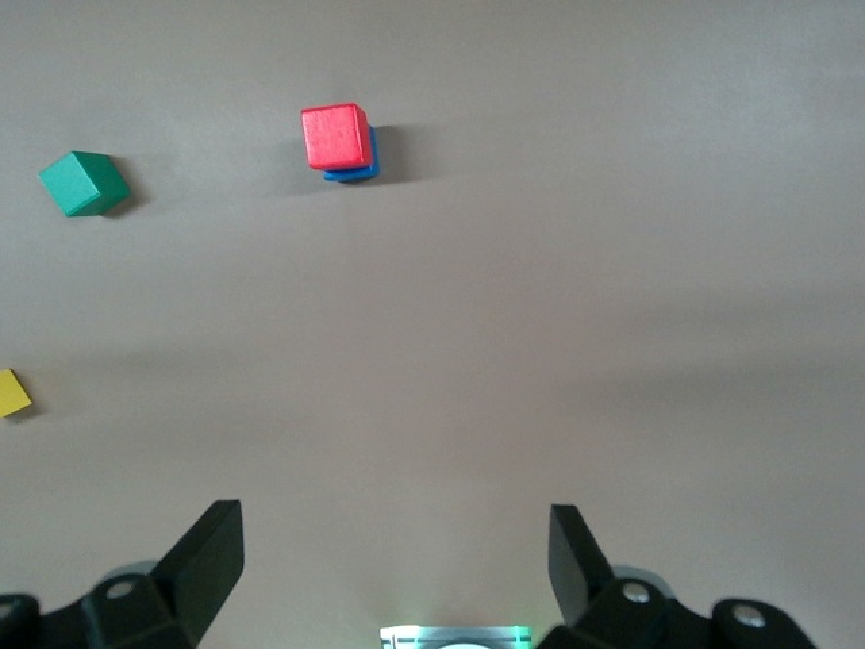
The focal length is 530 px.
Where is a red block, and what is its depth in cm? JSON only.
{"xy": [334, 129], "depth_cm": 45.3}
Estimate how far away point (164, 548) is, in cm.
68.4
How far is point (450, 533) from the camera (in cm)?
64.6
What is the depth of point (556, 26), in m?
0.503
